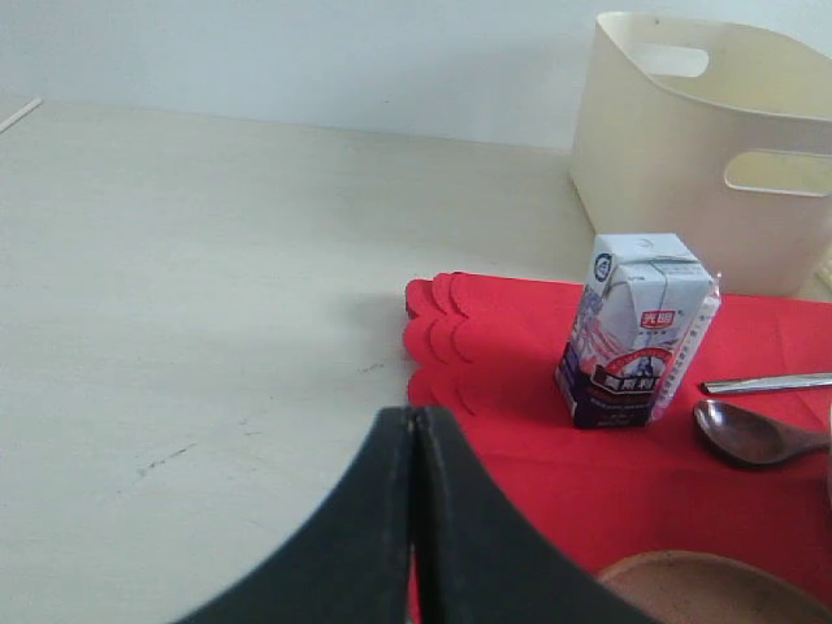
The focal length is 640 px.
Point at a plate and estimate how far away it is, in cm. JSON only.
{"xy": [677, 585], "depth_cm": 27.7}
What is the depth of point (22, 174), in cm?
54.5
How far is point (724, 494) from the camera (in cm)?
32.3
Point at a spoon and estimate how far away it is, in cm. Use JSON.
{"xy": [749, 438], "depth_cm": 34.9}
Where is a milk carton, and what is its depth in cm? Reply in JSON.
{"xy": [648, 289], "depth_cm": 29.2}
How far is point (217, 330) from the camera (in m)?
0.404
